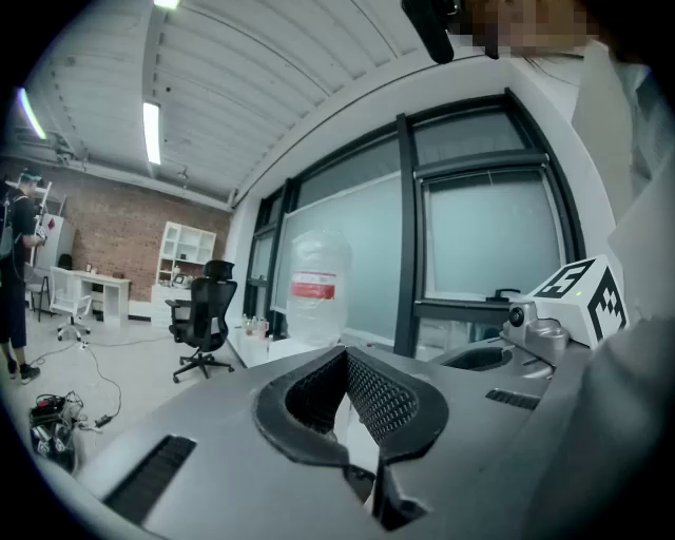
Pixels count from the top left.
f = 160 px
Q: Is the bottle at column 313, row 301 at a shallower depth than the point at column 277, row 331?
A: Yes
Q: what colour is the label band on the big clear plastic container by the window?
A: Red, with some white
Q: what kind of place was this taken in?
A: An indoor office or workshop space
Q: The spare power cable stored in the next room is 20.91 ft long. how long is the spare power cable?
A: The spare power cable is 20.91 ft long.
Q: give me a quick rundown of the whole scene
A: A grey gripper with black textured fingers fills the foreground, with a black-and-white marker block on its right. Behind it, a large clear plastic container stands by dark-framed windows. Further back are office chairs, a white desk and shelves, a brick wall, and a person standing at the left.
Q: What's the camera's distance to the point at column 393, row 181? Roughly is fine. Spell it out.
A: One thousand eighty-nine millimetres
